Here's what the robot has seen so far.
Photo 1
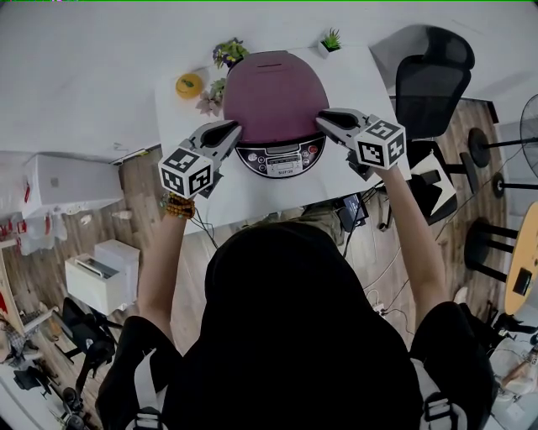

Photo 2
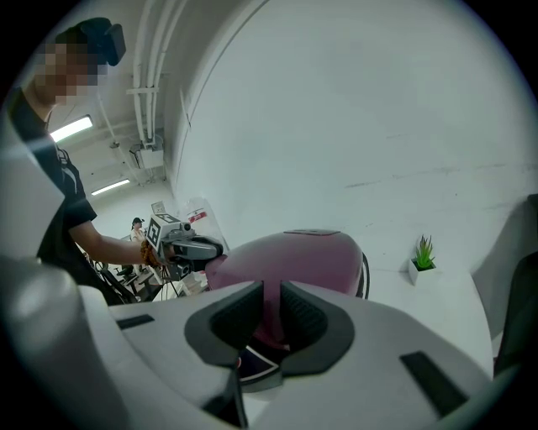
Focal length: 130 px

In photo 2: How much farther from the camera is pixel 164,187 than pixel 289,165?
about 3444 millimeters
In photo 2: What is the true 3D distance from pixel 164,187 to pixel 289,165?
about 5391 millimeters
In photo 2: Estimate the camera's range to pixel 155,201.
about 3742 millimeters
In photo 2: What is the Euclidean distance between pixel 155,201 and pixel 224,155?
about 4904 millimeters
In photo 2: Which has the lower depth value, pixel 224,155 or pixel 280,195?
pixel 280,195
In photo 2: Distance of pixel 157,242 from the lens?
about 226 millimeters
